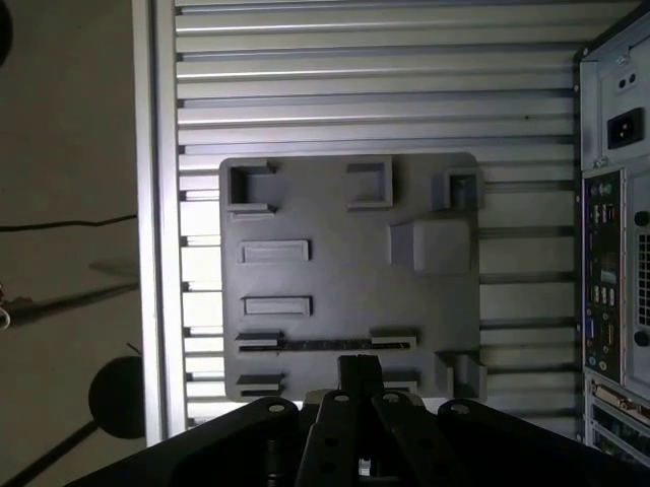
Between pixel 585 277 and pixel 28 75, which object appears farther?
pixel 28 75

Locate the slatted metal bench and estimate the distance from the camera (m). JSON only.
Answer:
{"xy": [355, 91], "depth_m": 0.341}

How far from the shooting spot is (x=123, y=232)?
115.5 cm

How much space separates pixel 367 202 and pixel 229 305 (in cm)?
14.4

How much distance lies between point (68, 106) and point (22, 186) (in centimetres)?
27.1

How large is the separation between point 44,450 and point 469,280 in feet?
4.593

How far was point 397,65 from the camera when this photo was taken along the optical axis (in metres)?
0.340

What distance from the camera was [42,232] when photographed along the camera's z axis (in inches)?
45.81

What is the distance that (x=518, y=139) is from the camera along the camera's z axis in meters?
0.340

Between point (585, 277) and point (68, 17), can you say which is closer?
point (585, 277)

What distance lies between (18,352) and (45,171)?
1.766 feet

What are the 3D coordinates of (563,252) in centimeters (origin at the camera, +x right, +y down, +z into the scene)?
(20.4, 0.4, 34.2)

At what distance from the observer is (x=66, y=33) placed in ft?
3.773

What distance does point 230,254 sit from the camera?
336 mm

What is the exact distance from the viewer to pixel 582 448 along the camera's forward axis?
0.094 m

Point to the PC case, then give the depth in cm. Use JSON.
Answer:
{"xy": [614, 255], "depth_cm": 29.2}

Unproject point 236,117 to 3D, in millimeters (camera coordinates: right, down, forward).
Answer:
(-77, -112, 343)

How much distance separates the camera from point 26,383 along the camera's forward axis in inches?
46.22

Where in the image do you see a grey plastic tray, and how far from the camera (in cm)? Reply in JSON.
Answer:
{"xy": [350, 275], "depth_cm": 33.6}
